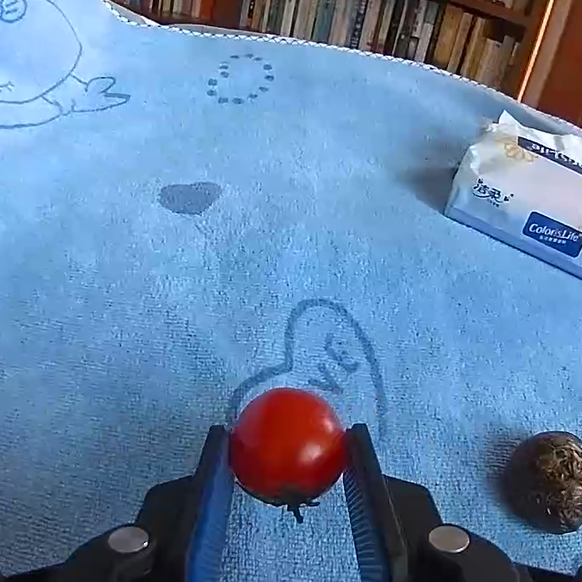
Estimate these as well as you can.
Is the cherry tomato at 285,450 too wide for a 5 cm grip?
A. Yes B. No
B
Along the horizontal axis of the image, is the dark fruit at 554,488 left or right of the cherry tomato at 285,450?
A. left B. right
B
